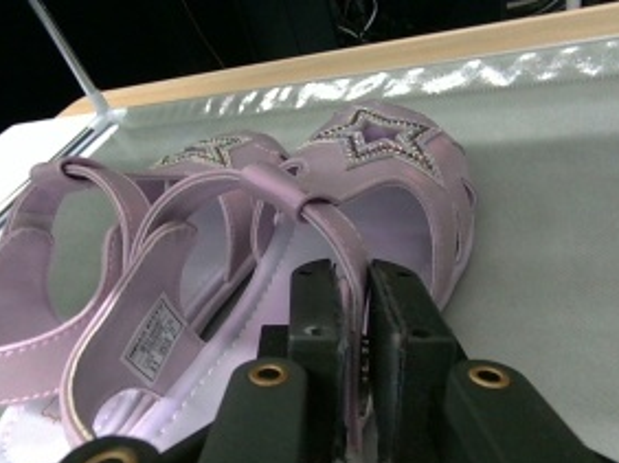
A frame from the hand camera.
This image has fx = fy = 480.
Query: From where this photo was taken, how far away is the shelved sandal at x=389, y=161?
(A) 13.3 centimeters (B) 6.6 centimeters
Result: A
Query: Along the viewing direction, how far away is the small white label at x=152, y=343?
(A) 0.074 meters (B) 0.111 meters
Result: B
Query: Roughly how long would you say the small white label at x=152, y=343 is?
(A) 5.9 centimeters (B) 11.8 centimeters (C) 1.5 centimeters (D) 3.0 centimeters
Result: C
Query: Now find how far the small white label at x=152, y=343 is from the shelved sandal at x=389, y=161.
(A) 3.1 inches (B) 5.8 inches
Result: A
